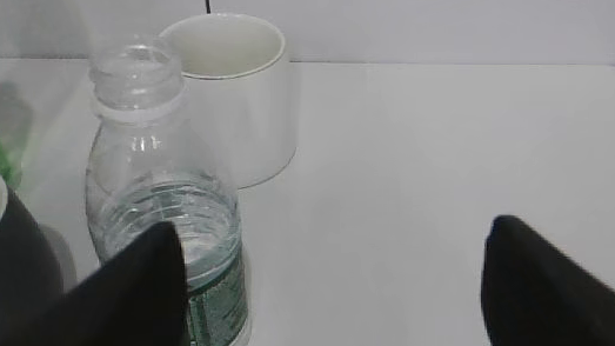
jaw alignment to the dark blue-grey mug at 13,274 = left by 13.7 cm and down by 8.0 cm
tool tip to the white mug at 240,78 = 22.4 cm
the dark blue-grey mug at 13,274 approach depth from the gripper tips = 10.8 cm
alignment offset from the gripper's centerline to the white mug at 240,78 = left by 5.2 cm and down by 2.8 cm
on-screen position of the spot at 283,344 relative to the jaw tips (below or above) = below
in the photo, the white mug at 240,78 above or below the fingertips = above
